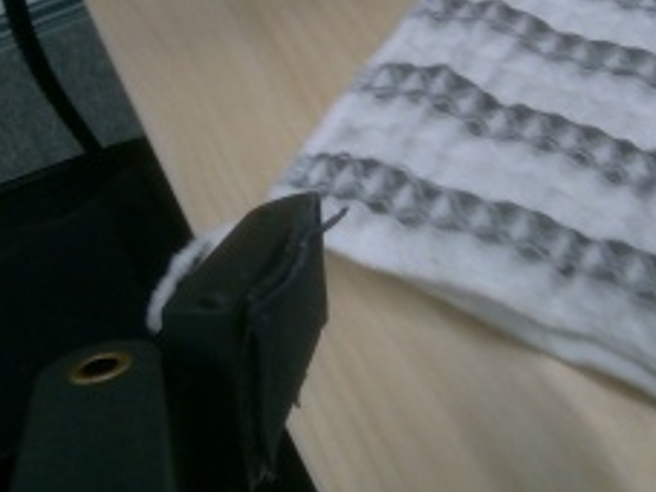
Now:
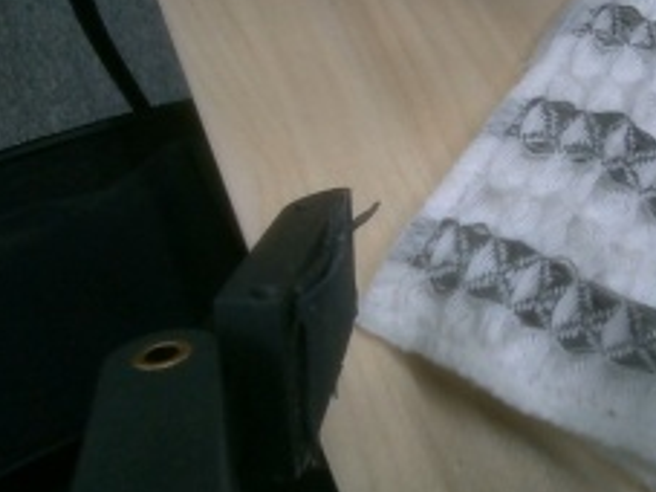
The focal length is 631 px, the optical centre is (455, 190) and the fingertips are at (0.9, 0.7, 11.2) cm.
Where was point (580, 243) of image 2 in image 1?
[414, 155]
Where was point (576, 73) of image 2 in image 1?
[415, 43]
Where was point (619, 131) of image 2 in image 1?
[441, 76]
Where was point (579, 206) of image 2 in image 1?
[412, 131]
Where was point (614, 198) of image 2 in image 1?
[439, 123]
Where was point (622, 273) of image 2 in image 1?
[449, 174]
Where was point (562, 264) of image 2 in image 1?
[401, 170]
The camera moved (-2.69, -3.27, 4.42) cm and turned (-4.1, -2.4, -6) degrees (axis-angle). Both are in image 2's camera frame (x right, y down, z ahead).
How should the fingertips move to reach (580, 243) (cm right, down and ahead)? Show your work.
Match in image 1: (414, 155)
Lens distortion: small
Corrected for the turn = (414, 155) rotated by (4.1, 2.4, 6) degrees = (447, 107)
Shift in y = 107 - 243 = -136 px
Pixels from centre = 107 - 190 = -83 px
Depth = (focal length * move down - pixels from centre * move ahead) / shift = (631 * (-3.27) - (-83) * 4.42) / (-136) = (-2063.37 - (-366.86)) / (-136) = -1696.51 / (-136) = 12.5 cm
Right of the camera = (x - centre x) * depth / focal length = (580 - 455) * 12.5 / 631 = 2.5 cm
Down from the camera = (y - centre y) * depth / focal length = (243 - 190) * 12.5 / 631 = 1.0 cm
Offset = (right, down, depth) - fingertips = (2.5, 1.0, 12.5) - (0.9, 0.7, 11.2) = (1.6, 0.3, 1.3) cm
Between the fingers? maybe
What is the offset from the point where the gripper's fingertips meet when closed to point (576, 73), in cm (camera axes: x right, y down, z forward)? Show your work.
Match in image 1: (415, 43)
Lens distortion: small
Corrected for the turn = (415, 43) rotated by (4.1, 2.4, 6) degrees = (459, -7)
Shift in x = 459 - 576 = -117 px
Pixels from centre = 459 - 455 = 4 px
Depth = (focal length * move right - pixels from centre * move ahead) / shift = (631 * (-2.69) - 4 * 4.42) / (-117) = (-1697.39 - 17.68) / (-117) = -1715.07 / (-117) = 14.7 cm
Right of the camera = (x - centre x) * depth / focal length = (576 - 455) * 14.7 / 631 = 2.8 cm
Down from the camera = (y - centre y) * depth / focal length = (73 - 190) * 14.7 / 631 = -2.7 cm
Offset = (right, down, depth) - fingertips = (2.8, -2.7, 14.7) - (0.9, 0.7, 11.2) = (1.9, -3.4, 3.5) cm
Between the fingers? no
